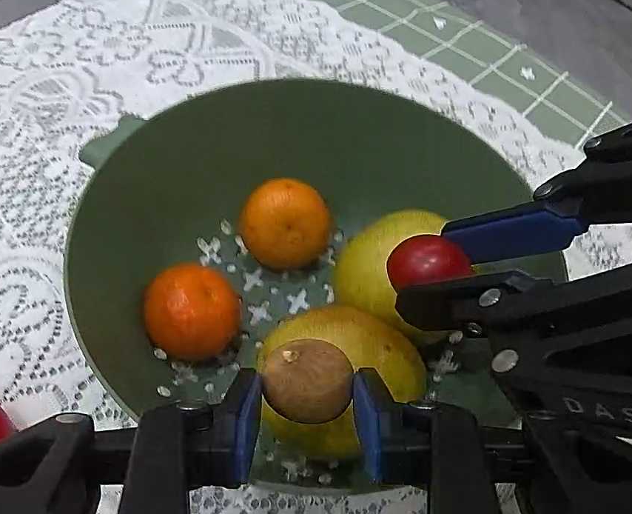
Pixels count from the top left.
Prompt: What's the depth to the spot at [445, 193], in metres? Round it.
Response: 0.27 metres.

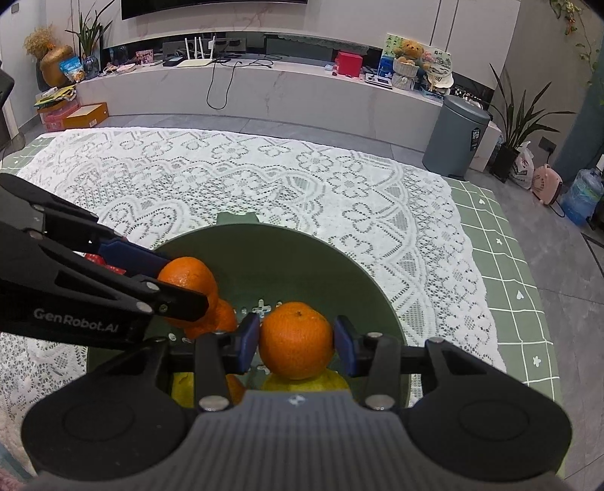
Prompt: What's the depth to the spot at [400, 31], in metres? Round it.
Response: 1.11 metres.

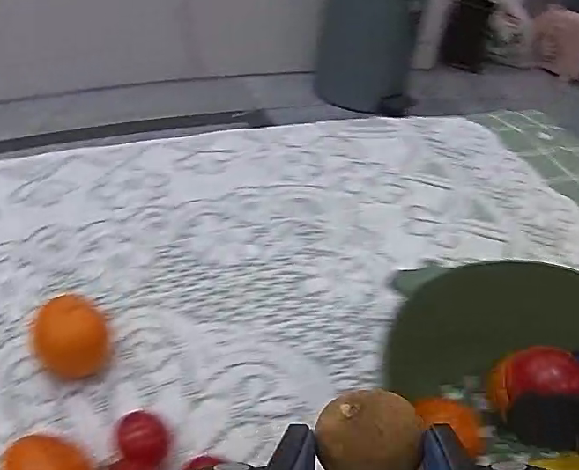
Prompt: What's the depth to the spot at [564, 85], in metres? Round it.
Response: 2.03 metres.

